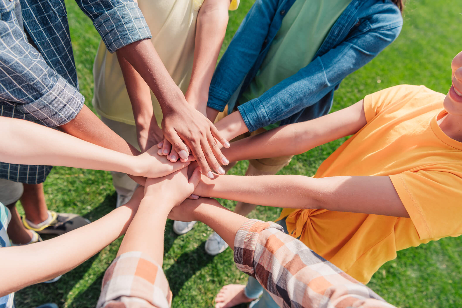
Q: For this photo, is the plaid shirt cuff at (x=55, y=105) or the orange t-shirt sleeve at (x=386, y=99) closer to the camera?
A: plaid shirt cuff
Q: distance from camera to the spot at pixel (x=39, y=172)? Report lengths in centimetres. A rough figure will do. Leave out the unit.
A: 72
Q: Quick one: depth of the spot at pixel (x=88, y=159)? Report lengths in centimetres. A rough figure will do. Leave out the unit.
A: 58
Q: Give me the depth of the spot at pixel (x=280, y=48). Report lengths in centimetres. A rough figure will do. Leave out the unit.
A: 72
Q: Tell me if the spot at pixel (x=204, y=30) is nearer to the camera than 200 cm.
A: Yes
